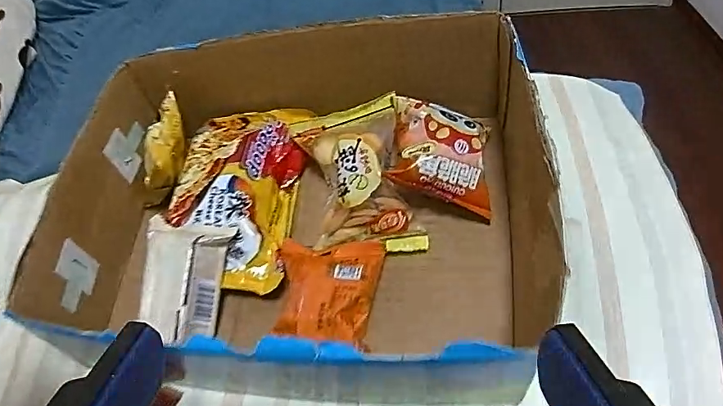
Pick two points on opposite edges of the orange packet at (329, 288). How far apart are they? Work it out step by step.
Real span ≈ 5.6 cm
Opposite edges: (287, 285), (374, 293)
Apparent span = √((374 − 287)² + (293 − 285)²) = 87 px
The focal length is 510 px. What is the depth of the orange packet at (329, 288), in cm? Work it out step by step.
Distance from the camera = focal length × real span / apparent span = 510 × 5.6 / 87 = 32.8 cm
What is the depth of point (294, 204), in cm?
40.6
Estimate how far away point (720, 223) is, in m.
1.161
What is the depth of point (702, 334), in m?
0.264
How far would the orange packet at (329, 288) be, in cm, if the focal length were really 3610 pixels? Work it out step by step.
Distance from the camera = focal length × real span / apparent span = 3610 × 5.6 / 87 = 232.4 cm
